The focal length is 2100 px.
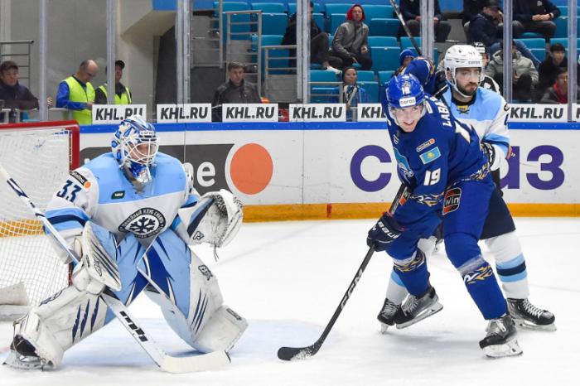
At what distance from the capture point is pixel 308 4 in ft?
51.5

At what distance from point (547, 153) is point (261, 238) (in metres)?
3.03

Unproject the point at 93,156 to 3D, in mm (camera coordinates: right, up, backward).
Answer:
(-1373, 251, -14680)

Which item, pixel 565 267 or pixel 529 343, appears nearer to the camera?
pixel 529 343

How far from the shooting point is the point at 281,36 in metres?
15.9

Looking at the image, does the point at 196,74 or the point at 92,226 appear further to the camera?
the point at 196,74

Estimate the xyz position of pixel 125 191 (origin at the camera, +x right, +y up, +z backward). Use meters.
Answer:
(-0.59, 0.00, -7.53)

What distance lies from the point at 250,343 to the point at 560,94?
8.24 meters

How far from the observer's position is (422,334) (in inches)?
341

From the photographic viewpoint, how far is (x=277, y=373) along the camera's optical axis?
7310 mm

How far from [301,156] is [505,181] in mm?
1620

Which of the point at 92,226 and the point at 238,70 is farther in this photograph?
the point at 238,70

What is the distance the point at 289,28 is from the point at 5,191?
5.54 meters

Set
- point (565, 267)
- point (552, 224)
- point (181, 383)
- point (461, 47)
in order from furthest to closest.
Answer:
point (552, 224)
point (565, 267)
point (461, 47)
point (181, 383)

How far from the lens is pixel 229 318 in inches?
316

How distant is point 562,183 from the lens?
631 inches

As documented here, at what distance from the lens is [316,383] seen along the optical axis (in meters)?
7.05

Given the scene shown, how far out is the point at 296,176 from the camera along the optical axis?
1561cm

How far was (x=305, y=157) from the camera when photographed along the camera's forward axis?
15.6m

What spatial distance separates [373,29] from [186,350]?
951 centimetres

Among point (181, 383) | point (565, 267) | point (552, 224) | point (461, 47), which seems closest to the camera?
point (181, 383)

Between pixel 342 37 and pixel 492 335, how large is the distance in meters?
9.40

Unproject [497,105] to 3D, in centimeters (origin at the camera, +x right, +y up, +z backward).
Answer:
(91, 38, -921)
